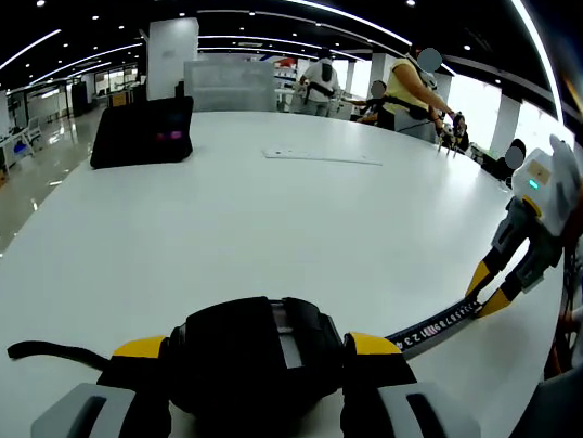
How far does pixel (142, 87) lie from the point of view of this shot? Measured from the camera, pixel (142, 87) is 383.7 cm away.
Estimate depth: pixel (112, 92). The distance from the camera to pixel (112, 92) is 379.2 cm.
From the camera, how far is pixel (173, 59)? The image puts pixel (173, 59) at a depth of 354.0 cm.
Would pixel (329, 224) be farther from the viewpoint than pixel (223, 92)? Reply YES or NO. NO
